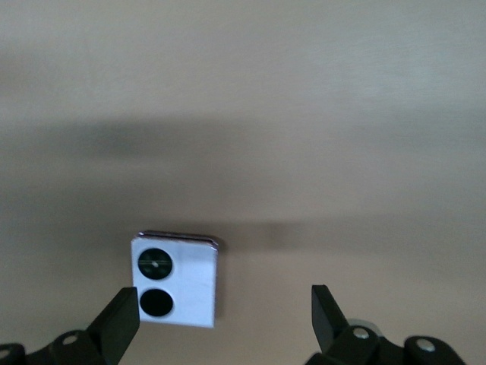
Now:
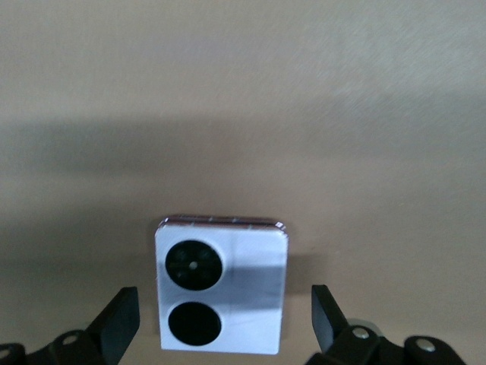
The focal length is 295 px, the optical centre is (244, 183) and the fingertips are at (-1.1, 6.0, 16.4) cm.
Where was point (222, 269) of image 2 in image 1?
[173, 268]
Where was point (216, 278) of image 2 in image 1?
[169, 273]
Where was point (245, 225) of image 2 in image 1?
[190, 240]
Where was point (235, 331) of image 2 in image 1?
[183, 309]
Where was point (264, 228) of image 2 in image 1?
[202, 243]
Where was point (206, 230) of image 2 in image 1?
[164, 242]
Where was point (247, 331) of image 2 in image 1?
[190, 309]
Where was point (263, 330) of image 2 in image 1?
[200, 309]
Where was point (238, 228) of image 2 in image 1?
[185, 242]
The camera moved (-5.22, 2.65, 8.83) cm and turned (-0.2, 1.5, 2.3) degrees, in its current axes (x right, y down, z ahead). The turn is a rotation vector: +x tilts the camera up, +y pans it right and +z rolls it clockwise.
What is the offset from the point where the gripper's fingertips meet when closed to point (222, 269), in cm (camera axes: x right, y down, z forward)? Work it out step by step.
Match in image 1: (173, 268)
Lens distortion: small
With the camera's turn undone = (173, 268) rotated by (0.2, -1.5, -2.3) degrees = (168, 270)
Shift in x = 168 - 222 = -54 px
Pixels from centre = 168 - 244 = -76 px
Depth = (focal length × move right - pixels from centre × move ahead) / shift = (295 × (-5.22) - (-76) × 8.83) / (-54) = (-1539.9 - (-671.08)) / (-54) = -868.82 / (-54) = 16.1 cm
Right of the camera = (x - centre x) × depth / focal length = (222 - 244) × 16.1 / 295 = -1.2 cm
Down from the camera = (y - centre y) × depth / focal length = (269 - 183) × 16.1 / 295 = 4.7 cm
Offset = (right, down, depth) - fingertips = (-1.2, 4.7, 16.1) - (-1.1, 6.0, 16.4) = (-0.1, -1.3, -0.3) cm
Between the fingers? maybe
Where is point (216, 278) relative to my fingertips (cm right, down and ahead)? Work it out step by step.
Match in image 1: (169, 273)
Lens distortion: small
With the camera's turn undone = (169, 273) rotated by (0.2, -1.5, -2.3) degrees = (164, 276)
Shift in x = 164 - 216 = -52 px
Pixels from centre = 164 - 244 = -80 px
Depth = (focal length × move right - pixels from centre × move ahead) / shift = (295 × (-5.22) - (-80) × 8.83) / (-52) = (-1539.9 - (-706.4)) / (-52) = -833.5 / (-52) = 16.0 cm
Right of the camera = (x - centre x) × depth / focal length = (216 - 244) × 16.0 / 295 = -1.5 cm
Down from the camera = (y - centre y) × depth / focal length = (278 - 183) × 16.0 / 295 = 5.2 cm
Offset = (right, down, depth) - fingertips = (-1.5, 5.2, 16.0) - (-1.1, 6.0, 16.4) = (-0.4, -0.8, -0.4) cm
Between the fingers? yes
